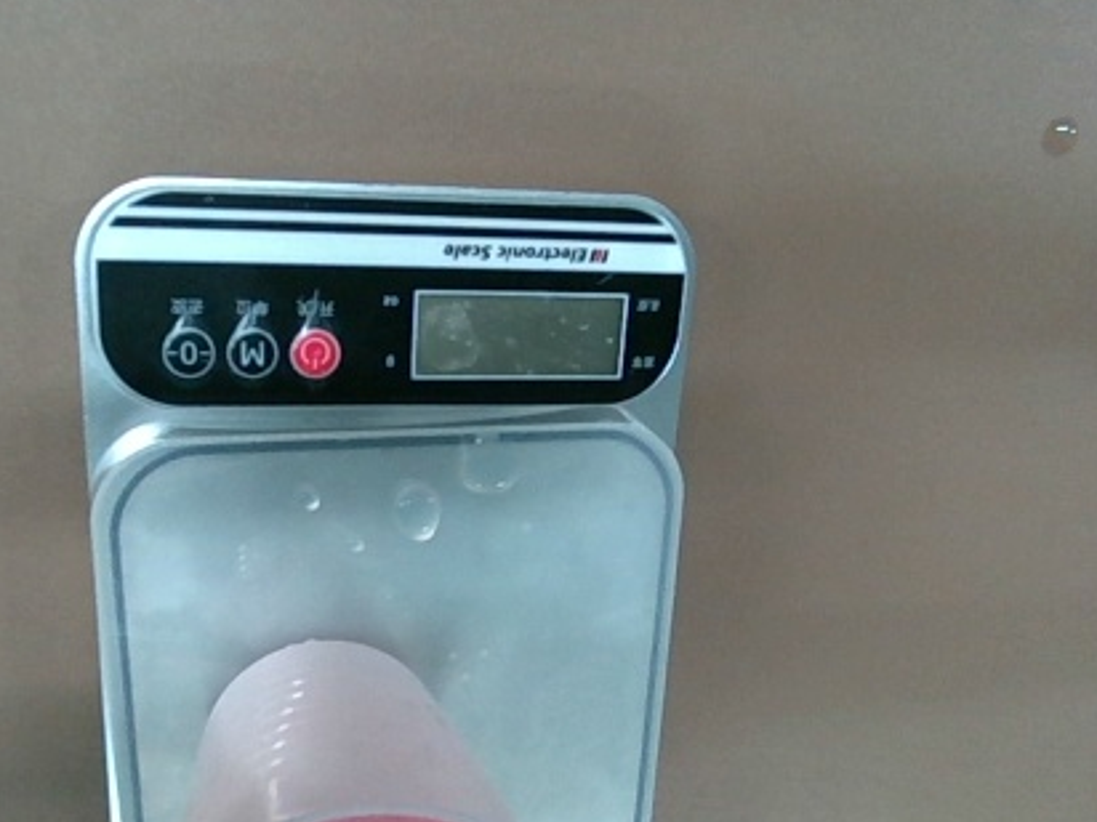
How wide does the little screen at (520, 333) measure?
The little screen at (520, 333): about 2.1 cm.
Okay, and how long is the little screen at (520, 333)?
Roughly 5.5 cm at its longest.
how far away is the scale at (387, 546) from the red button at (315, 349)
It's about 5.0 cm.
